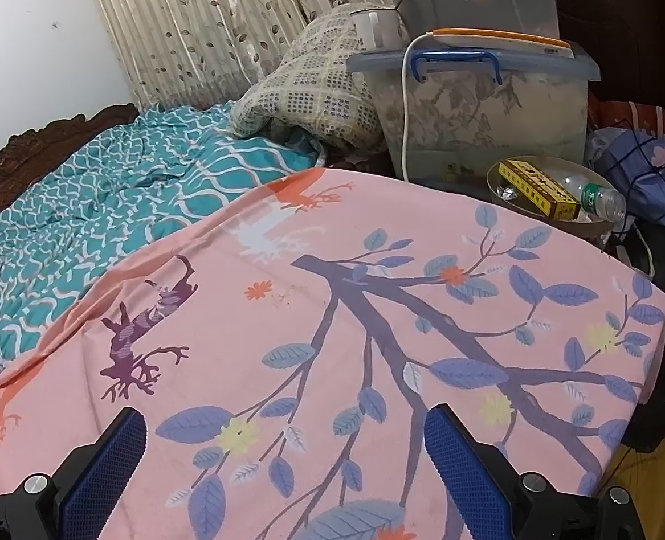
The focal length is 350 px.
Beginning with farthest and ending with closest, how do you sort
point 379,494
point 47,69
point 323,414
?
point 47,69, point 323,414, point 379,494

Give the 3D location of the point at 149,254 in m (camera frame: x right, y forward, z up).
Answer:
(-0.307, 0.534, 0.033)

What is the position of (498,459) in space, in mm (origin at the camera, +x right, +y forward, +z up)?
(47, 76, -48)

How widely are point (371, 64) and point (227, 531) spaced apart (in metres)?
0.69

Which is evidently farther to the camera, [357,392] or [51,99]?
[51,99]

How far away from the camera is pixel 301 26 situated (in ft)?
3.92

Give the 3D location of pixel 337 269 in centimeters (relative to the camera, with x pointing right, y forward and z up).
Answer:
(0.5, 37.1, 0.0)

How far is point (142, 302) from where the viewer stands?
433 millimetres

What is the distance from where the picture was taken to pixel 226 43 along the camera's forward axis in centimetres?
139.5

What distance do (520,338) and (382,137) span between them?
0.61 meters

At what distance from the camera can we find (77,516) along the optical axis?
0.155 feet

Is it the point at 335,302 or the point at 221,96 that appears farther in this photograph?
the point at 221,96

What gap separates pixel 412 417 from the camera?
0.21 m

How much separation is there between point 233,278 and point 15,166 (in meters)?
2.12

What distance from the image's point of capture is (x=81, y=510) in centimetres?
5.0

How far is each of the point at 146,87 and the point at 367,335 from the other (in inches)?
97.59

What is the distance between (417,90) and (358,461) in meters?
0.59

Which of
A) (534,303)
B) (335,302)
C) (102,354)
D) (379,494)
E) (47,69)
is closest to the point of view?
(379,494)

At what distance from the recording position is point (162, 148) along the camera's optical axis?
141.7 centimetres

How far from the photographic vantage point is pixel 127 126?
1.88 meters

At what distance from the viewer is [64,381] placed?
0.33 meters

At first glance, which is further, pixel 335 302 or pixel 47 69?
pixel 47 69

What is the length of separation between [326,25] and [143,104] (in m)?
1.87
